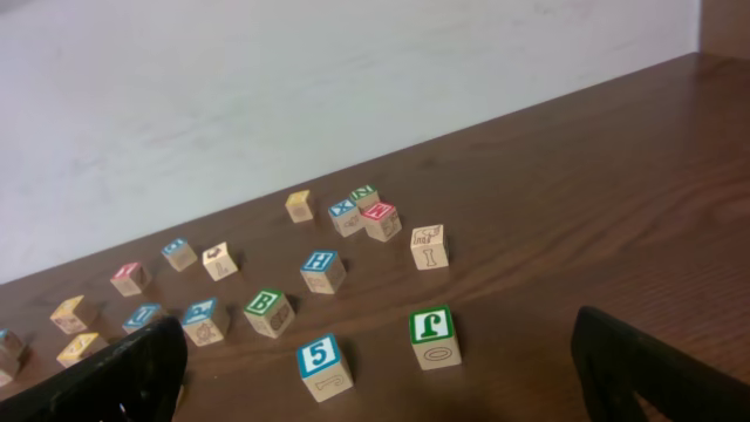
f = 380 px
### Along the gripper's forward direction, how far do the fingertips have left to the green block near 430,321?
14.3cm.

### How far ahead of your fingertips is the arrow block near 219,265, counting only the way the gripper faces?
30.9cm.

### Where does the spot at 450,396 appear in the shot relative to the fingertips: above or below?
Below.

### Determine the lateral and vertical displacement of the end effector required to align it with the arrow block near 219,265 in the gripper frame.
18.2cm to the left; 17.6cm down.

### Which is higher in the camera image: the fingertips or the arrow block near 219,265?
The arrow block near 219,265.

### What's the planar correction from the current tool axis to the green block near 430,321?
4.2cm to the right; 11.5cm down.

